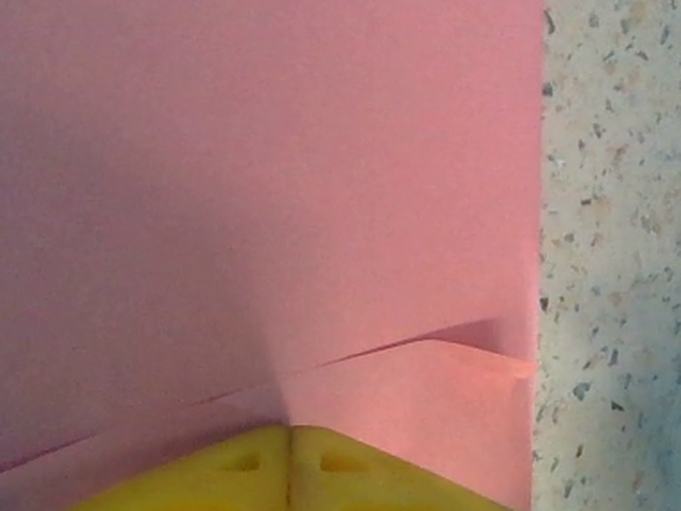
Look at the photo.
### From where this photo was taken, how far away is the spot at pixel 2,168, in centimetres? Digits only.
6.9

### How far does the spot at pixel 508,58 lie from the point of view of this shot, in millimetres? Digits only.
107

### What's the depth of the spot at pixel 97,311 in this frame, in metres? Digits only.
0.077

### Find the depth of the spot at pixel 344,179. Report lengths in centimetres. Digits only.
9.3

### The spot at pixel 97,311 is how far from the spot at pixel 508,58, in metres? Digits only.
0.071

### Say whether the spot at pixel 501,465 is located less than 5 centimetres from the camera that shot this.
no

